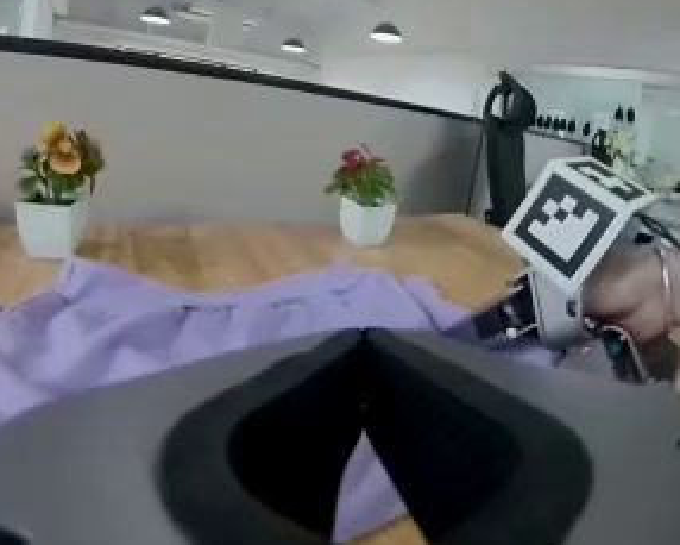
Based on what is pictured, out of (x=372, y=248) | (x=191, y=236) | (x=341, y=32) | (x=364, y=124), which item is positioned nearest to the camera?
(x=191, y=236)

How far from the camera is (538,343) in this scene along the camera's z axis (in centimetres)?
25.4

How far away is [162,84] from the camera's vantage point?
49.6 cm

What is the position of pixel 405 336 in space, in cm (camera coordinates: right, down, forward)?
(1.9, 2.0, 10.9)

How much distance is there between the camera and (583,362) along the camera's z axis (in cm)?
21.9

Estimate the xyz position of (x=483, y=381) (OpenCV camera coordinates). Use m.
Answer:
(0.033, 0.027, 0.083)

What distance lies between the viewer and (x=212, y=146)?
0.597m

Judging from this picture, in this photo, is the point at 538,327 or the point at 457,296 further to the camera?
the point at 457,296

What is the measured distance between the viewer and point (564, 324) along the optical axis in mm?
208

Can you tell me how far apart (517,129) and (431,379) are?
1193 mm

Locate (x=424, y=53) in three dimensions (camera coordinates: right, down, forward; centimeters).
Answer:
(142.1, -357.4, 503.4)

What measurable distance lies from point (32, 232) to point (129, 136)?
24.5cm

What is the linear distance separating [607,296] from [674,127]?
222.64 inches

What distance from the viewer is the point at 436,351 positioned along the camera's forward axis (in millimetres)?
101

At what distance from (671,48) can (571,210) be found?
209.77 inches

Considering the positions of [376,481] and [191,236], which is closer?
[376,481]

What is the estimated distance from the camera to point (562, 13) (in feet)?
11.376

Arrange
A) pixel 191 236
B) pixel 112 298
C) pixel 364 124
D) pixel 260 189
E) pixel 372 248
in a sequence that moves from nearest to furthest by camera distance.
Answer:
pixel 112 298 → pixel 191 236 → pixel 372 248 → pixel 260 189 → pixel 364 124

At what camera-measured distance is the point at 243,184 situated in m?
0.667

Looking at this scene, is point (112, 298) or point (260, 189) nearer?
point (112, 298)

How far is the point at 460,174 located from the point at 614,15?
4617 millimetres

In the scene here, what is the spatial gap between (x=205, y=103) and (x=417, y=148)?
62.7 cm

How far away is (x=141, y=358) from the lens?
244mm
